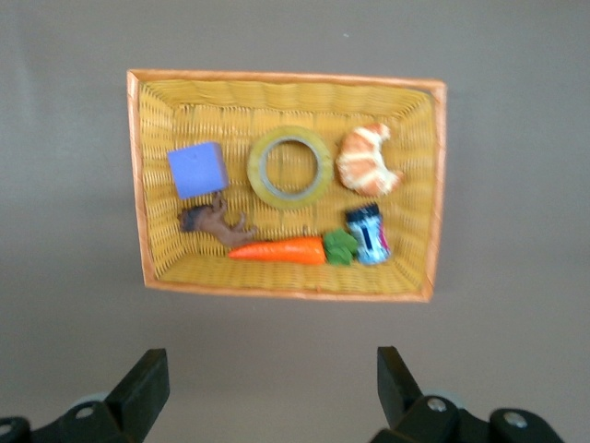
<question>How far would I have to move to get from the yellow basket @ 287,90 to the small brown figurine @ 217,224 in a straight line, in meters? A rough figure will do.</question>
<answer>0.20 m</answer>
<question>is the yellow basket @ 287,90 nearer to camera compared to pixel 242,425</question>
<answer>Yes</answer>
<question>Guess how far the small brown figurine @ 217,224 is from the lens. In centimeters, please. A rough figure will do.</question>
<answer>49 cm</answer>
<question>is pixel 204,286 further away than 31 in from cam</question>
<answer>No</answer>
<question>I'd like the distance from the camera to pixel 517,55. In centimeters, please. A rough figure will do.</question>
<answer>48 cm</answer>
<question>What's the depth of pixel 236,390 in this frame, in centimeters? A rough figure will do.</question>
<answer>57 cm</answer>
